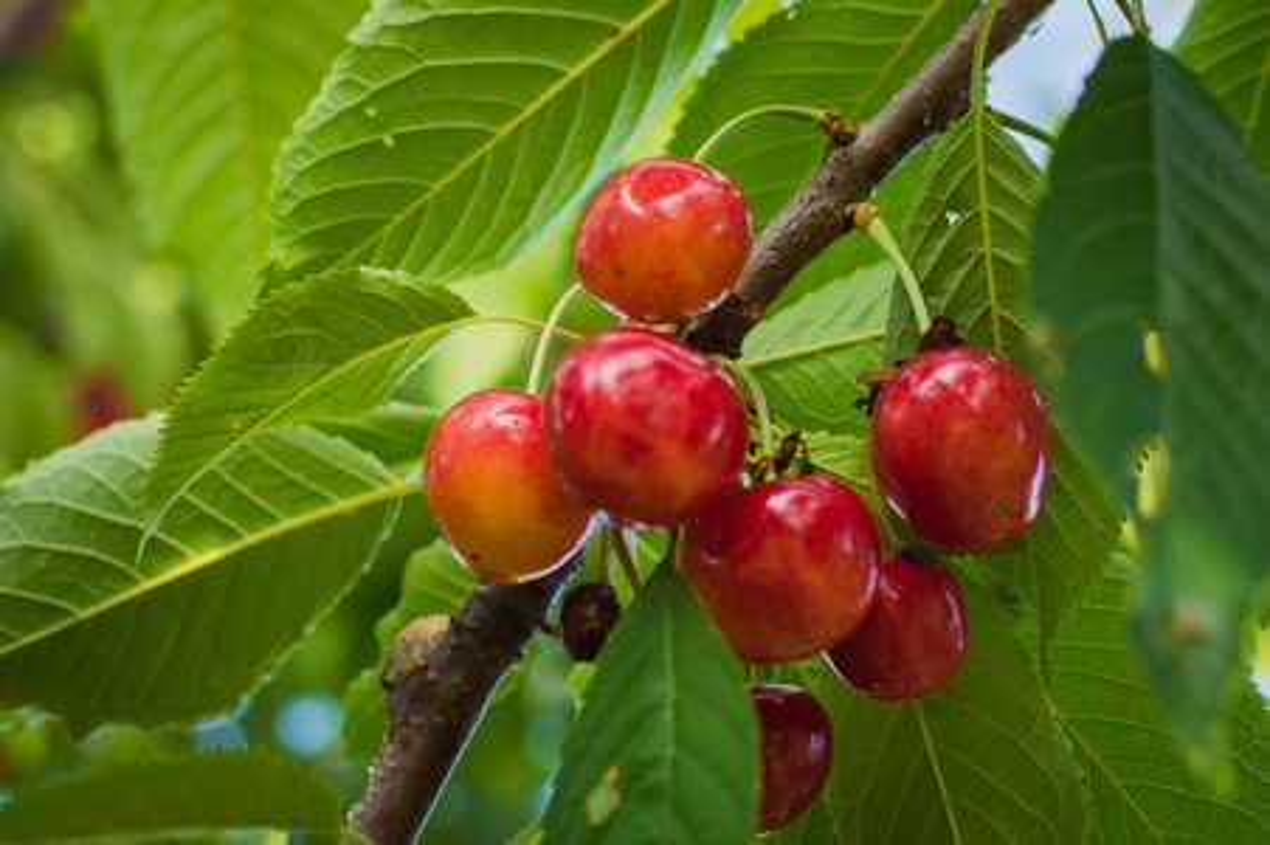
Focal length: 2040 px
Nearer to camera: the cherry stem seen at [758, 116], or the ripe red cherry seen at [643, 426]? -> That's the ripe red cherry.
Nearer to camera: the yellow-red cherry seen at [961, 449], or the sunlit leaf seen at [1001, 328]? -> That's the yellow-red cherry.
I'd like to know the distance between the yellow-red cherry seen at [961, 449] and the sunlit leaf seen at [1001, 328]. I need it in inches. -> roughly 1.6 in
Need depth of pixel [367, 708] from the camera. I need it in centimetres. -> Estimated at 32.7 cm.
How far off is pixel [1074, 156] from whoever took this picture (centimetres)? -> It's 18.6 cm away.
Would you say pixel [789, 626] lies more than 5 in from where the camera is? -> yep
